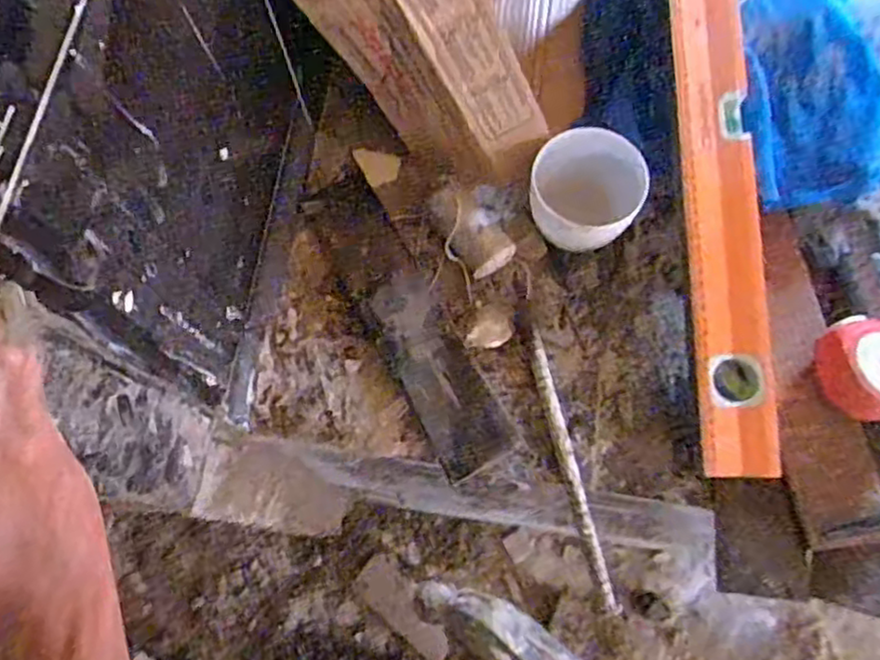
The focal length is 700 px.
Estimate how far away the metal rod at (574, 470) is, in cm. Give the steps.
Endpoints: (529, 328), (612, 616)
Physical size ≈ 24.5 cm
Apparent size = √((612 − 529)² + (616 − 328)²) = 300 px
Distance = focal length × physical size / apparent size = 700 × 24.5 / 300 = 57.2 cm
